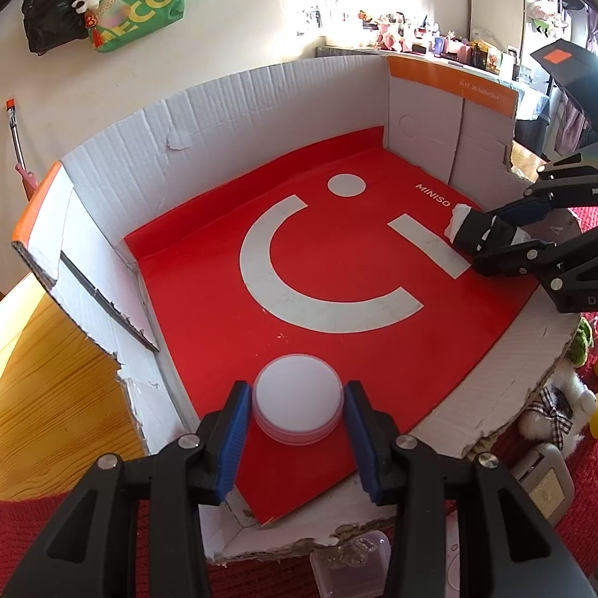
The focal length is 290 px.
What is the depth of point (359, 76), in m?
0.175
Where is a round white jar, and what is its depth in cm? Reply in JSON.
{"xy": [298, 400], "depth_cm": 11.5}
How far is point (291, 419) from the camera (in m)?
0.110
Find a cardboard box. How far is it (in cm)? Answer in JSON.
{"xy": [250, 112], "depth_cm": 16.7}
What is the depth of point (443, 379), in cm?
12.7
